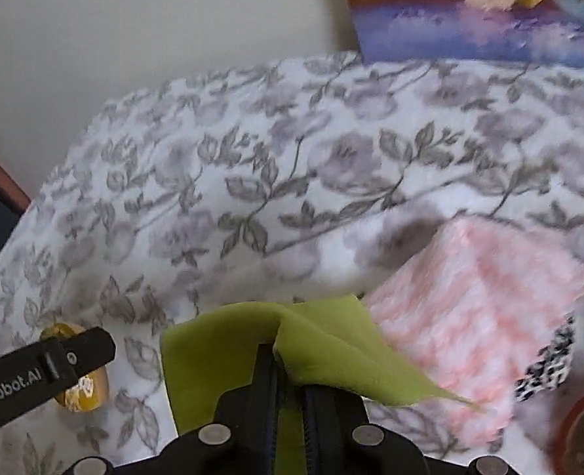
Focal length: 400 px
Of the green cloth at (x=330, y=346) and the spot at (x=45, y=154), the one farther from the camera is the spot at (x=45, y=154).
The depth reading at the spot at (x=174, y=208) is 16.0 in.
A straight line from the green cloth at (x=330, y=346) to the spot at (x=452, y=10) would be 15.8 in long.
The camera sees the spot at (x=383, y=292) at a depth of 8.8 in.
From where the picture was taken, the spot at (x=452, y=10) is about 13.9 in away.
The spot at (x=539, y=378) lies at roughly 7.3 in from the camera.
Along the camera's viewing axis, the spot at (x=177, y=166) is 17.7 in out.
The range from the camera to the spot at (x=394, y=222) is 11.4 in.
